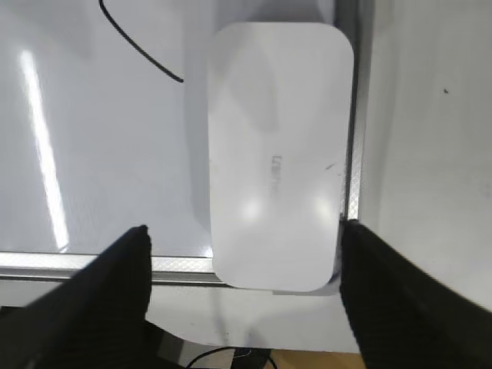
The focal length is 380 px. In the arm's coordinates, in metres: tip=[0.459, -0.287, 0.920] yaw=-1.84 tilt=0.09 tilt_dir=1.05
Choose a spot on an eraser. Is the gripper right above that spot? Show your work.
Eraser: at (277, 154)
Where the gripper would land: (252, 180)
Offset right in the picture ≈ 0.010 m
Offset up in the picture ≈ 0.012 m
Picture right, in the arm's axes = (cos(yaw), sin(yaw)) = (cos(-1.84), sin(-1.84)) = (-0.266, -0.964)
Picture up, in the arm's axes = (-sin(yaw), cos(yaw)) = (0.964, -0.266)
Move = offset right * picture right + offset up * picture up = 0.010 * (-0.266, -0.964) + 0.012 * (0.964, -0.266) = (0.009, -0.013) m
Goal = tip + move = (0.459, -0.287) + (0.009, -0.013) = (0.468, -0.300) m
Distance to move = sqrt(0.009^2 + (-0.013)^2) = 0.016 m
Lined up (within 0.02 m)? 0.016 < 0.02, so yes
